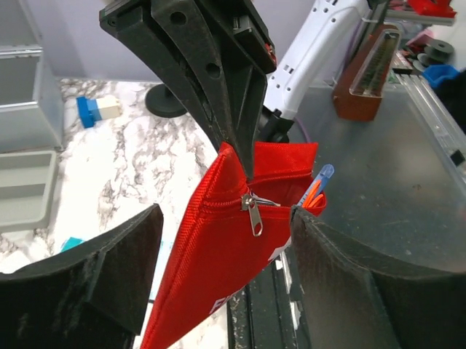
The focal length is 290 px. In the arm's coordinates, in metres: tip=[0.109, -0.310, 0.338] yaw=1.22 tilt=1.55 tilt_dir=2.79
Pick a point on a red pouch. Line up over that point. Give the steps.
Red pouch: at (220, 252)
Going straight down, the gripper lands at: (222, 213)
Offset right in the picture: about 0.000 m
Offset up in the picture: about -0.013 m
Picture right, in the arm's axes = (cos(yaw), sin(yaw)) = (cos(1.22), sin(1.22)) = (0.344, 0.939)
Picture up, in the arm's axes = (-sin(yaw), cos(yaw)) = (-0.939, 0.344)
Move = offset right * picture right + offset up * picture up = 0.000 * (0.344, 0.939) + (-0.013) * (-0.939, 0.344) = (0.012, -0.004) m
Target = tip + move = (0.109, -0.310) + (0.012, -0.004) = (0.121, -0.314) m
Distance to move = sqrt(0.012^2 + (-0.004)^2) = 0.013 m
Lined up before moving (within 0.02 m)? 0.013 < 0.02, so yes
